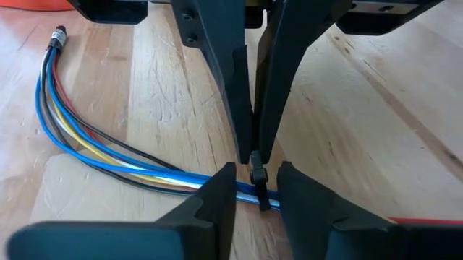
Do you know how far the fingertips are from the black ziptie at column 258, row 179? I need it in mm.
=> Something like 6 mm.
